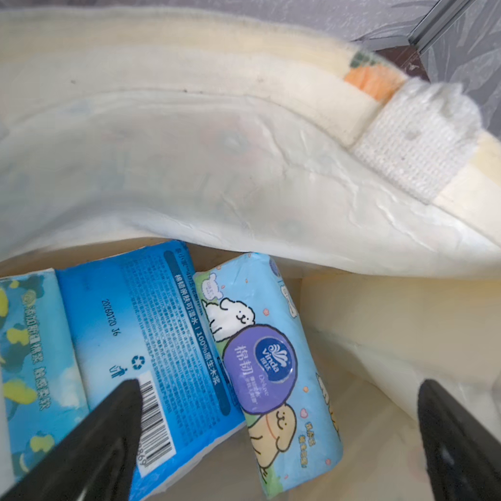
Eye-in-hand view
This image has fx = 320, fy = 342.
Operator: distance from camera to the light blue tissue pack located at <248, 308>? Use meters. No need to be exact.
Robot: 0.22 meters
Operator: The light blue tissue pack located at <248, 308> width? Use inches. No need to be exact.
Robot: 2 inches
